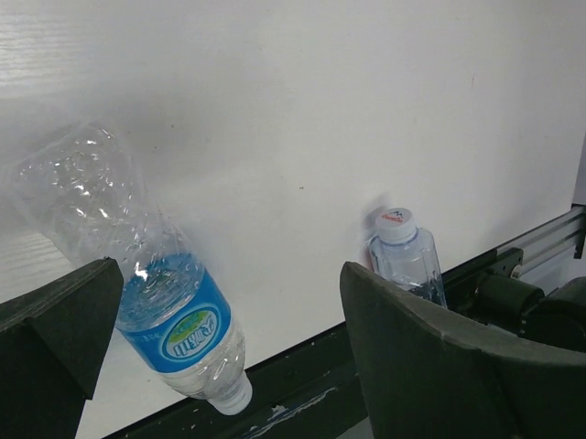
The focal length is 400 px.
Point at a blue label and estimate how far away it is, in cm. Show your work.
Pixel: (172, 345)
Edge pixels: (143, 358), (225, 299)
Apparent size = sqrt((225 - 143)**2 + (358 - 299)**2) = 101 px
Physical size ~ 5.7 cm
Distance = focal length * physical size / apparent size = 400 * 5.7 / 101 = 22.6 cm
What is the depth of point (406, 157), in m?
0.379
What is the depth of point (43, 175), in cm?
22.0
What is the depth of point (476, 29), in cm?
39.0
